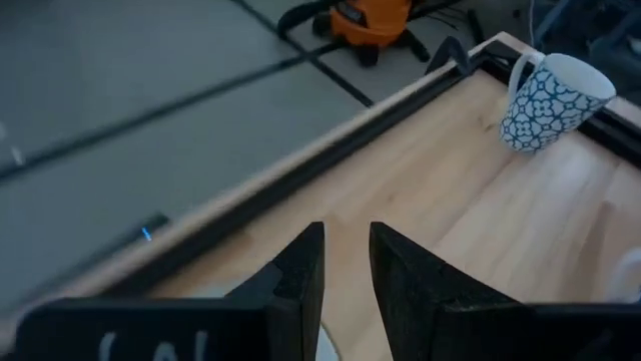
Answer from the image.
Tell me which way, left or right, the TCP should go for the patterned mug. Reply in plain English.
From what I can see, right.
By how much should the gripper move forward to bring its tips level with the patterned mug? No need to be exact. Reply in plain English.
0.29 metres.
